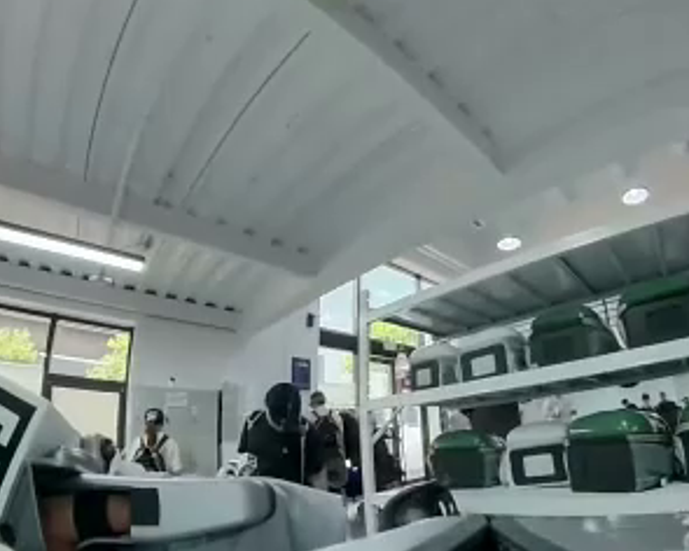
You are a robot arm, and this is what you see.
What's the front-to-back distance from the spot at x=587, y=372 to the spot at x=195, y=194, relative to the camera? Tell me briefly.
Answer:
Around 193 cm deeper.
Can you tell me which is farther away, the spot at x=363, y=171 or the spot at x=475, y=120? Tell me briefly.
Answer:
The spot at x=363, y=171 is further.
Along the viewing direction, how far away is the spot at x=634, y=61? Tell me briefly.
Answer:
Estimated at 127 cm.
